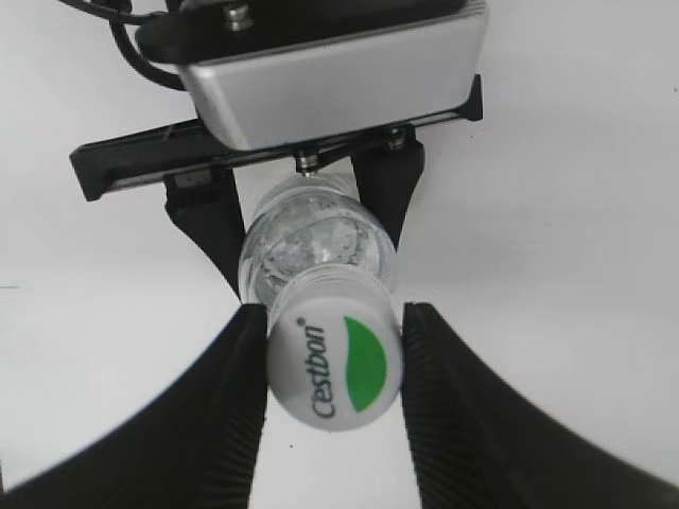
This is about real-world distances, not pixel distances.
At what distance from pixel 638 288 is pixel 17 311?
348mm

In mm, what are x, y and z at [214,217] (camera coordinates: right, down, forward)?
(-47, -6, 191)

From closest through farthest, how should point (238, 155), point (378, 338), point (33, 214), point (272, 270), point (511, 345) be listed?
point (378, 338), point (272, 270), point (238, 155), point (33, 214), point (511, 345)

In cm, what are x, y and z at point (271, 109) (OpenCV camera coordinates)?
(-1.6, -2.8, 11.8)

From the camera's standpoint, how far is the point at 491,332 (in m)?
0.31

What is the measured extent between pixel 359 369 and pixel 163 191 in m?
0.20

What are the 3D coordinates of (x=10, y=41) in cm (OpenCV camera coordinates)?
(-16.4, -9.5, 25.8)

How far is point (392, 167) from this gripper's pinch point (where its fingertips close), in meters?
0.10

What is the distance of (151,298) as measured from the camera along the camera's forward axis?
28.7 centimetres

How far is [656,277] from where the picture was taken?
306mm

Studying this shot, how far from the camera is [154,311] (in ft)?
0.95

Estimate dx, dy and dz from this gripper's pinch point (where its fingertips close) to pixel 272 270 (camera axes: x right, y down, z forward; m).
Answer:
(-0.022, -0.014, 0.047)

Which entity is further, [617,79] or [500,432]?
[617,79]

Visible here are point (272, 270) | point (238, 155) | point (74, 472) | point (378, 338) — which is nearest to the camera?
point (74, 472)

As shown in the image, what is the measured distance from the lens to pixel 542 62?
0.927ft

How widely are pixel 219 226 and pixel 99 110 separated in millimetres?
124

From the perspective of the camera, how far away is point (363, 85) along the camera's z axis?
0.12 meters

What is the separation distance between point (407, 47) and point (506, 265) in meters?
0.21

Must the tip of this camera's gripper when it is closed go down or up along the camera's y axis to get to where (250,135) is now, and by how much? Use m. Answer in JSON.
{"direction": "up", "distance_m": 0.049}

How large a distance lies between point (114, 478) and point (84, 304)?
0.824ft

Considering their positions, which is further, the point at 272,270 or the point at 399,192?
the point at 399,192

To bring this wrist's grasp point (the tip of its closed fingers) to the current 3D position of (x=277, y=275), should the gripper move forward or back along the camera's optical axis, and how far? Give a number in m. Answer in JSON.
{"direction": "forward", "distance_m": 0.047}

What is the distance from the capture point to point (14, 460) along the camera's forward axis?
0.974 ft

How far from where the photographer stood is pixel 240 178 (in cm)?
27.9

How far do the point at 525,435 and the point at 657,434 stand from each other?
318 millimetres

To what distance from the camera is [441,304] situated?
0.30m

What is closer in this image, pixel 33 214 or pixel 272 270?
pixel 272 270
